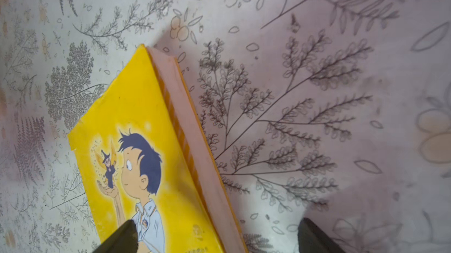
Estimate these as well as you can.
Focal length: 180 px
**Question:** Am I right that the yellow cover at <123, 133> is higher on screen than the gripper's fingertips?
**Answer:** Yes.

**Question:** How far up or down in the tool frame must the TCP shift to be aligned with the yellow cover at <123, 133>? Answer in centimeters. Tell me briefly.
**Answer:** It's 2.6 centimeters up in the gripper's frame.

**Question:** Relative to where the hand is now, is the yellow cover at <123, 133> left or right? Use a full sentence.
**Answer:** The lateral correction needed for the yellow cover at <123, 133> is to the left.

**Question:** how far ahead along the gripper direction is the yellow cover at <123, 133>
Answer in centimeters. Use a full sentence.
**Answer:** Along the gripper's pointing direction, the yellow cover at <123, 133> lies ahead of the fingertips by 5.2 centimeters.

